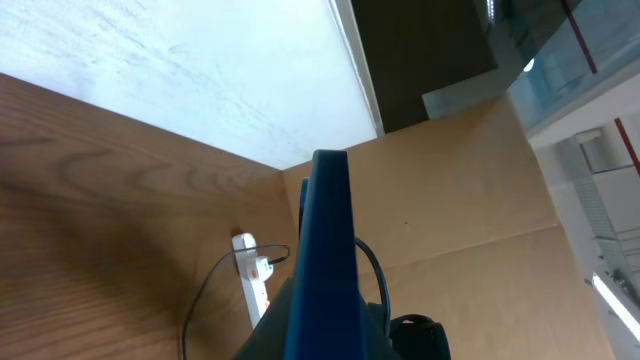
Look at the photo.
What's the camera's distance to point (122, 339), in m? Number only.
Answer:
0.393
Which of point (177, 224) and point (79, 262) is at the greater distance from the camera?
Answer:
point (177, 224)
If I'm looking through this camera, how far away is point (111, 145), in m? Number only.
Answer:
0.470
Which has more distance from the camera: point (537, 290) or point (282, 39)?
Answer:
point (537, 290)
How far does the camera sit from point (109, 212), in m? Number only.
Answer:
0.432
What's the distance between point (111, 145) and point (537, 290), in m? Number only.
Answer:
1.055
